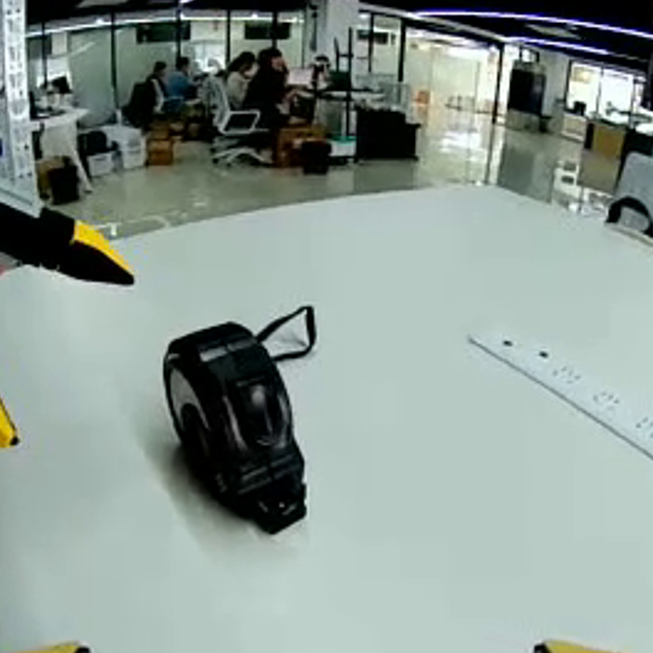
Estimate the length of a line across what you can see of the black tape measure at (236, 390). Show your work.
True size ≈ 9.6 cm
Opposite edges: (229, 508), (240, 325)
Apparent size = √((240 - 229)² + (508 - 325)²) = 183 px
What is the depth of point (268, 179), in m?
4.003
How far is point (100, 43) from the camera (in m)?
4.643
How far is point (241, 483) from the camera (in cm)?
26.0
